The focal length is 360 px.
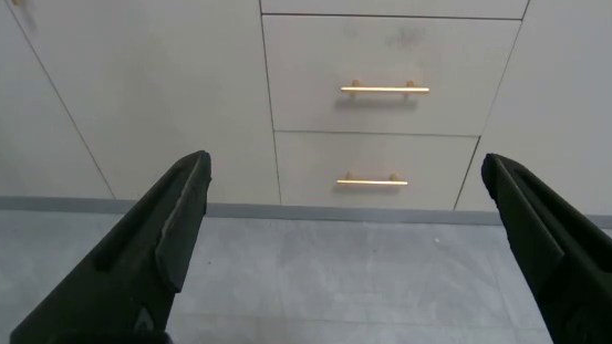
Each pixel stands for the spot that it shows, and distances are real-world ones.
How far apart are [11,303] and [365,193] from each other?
83.7 cm

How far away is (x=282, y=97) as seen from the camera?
68.1 centimetres

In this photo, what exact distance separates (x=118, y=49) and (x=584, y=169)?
0.939 meters

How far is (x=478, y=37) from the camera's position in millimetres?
567

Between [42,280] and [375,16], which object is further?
[42,280]

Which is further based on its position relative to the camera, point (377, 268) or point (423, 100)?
point (377, 268)

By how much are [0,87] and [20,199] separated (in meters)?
0.450

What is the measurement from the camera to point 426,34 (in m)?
0.574

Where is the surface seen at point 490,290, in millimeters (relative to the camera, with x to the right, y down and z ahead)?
(430, 276, 821)

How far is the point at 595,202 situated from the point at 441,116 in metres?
0.462

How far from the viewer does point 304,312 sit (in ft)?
2.632

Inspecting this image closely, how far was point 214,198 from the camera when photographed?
0.893 m

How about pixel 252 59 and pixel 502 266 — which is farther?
pixel 502 266

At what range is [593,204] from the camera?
80.0 centimetres

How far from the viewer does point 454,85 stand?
631mm

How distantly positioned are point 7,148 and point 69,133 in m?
0.177

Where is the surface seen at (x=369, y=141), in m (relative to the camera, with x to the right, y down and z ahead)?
(0.129, -0.063, 0.733)

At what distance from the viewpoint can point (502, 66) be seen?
1.960ft

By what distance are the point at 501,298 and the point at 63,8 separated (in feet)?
3.371

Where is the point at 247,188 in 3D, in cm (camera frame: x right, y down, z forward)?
(-13.7, 3.9, 86.3)

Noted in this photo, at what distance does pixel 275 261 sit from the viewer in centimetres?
89.8
